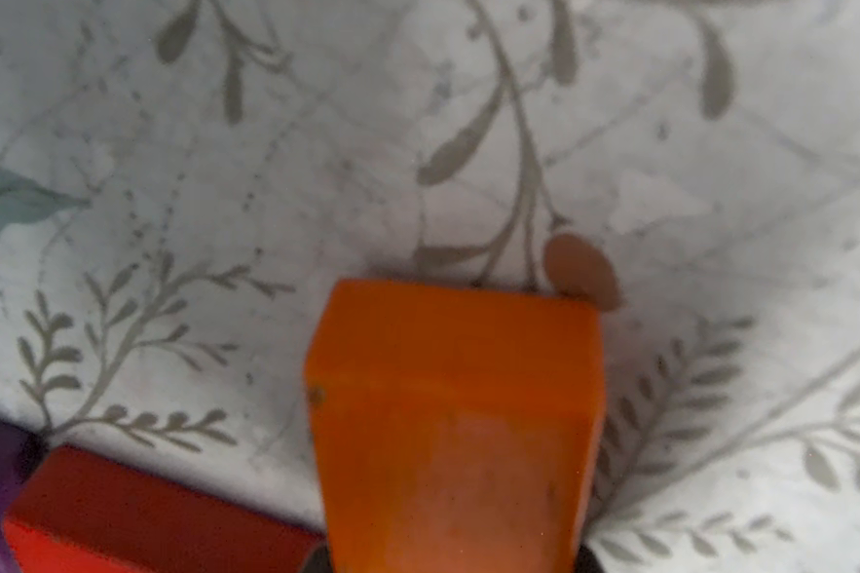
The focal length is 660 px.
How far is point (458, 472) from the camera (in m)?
0.070
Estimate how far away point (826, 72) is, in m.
0.053
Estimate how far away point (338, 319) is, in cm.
7.0
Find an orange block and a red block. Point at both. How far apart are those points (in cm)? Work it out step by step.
Orange block: at (452, 380), depth ≈ 6.5 cm
Red block: at (134, 551), depth ≈ 10.7 cm
Gap across the image ≈ 6.4 cm
Depth gap = 10.7 - 6.5 = 4.2 cm
Total distance = √(gap across the image² + depth gap²) = √(6.4² + 4.2²) = 7.7 cm
